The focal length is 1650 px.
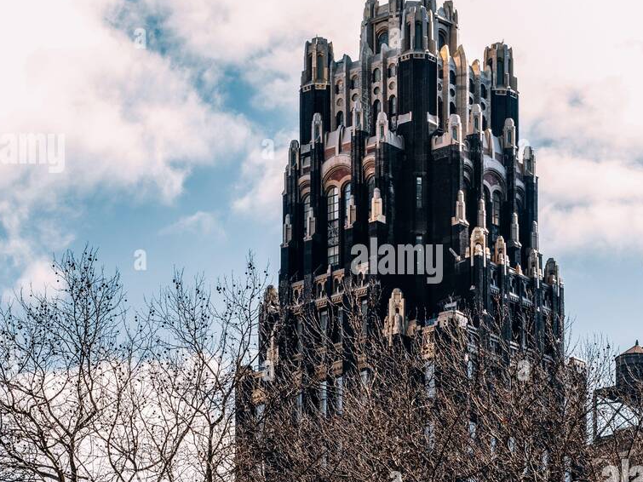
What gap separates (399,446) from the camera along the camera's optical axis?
4158 centimetres

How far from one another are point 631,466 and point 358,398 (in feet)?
29.4

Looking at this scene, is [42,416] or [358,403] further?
[358,403]

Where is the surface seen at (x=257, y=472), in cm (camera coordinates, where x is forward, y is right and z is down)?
(4203, -163, 588)

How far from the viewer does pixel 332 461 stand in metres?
44.0

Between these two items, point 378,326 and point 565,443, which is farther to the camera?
point 378,326

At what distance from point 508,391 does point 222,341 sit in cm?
799

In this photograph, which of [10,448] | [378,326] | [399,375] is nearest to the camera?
[10,448]

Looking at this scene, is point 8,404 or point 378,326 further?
point 378,326

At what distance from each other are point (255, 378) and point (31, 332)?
225 inches

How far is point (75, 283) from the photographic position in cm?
4043

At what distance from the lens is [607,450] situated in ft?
139

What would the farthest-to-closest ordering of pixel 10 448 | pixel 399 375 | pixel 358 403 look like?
pixel 399 375 → pixel 358 403 → pixel 10 448

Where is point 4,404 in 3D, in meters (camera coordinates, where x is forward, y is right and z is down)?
(37.22, -7.07, 3.67)

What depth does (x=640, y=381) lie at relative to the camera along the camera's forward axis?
1770 inches

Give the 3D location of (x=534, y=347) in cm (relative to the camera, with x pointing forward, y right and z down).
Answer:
(4968, 643, 320)

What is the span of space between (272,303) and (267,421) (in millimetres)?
15613

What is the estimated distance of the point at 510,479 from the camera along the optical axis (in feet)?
133

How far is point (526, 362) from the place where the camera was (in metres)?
46.8

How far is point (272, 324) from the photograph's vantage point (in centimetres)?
4715

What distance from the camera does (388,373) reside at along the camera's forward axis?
170 ft

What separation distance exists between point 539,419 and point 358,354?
9.98 meters

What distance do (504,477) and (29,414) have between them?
38.6ft
